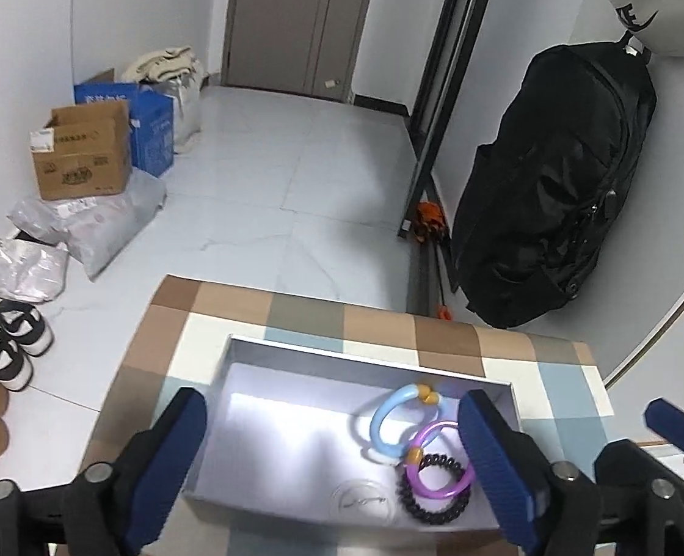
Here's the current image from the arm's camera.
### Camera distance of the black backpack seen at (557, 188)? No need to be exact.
About 16 inches

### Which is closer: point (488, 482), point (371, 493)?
Point (488, 482)

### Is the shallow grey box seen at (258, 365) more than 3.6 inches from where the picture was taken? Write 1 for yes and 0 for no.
1

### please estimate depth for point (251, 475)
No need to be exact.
About 8 inches

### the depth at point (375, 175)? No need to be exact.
About 60 inches

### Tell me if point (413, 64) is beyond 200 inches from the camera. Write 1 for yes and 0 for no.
0

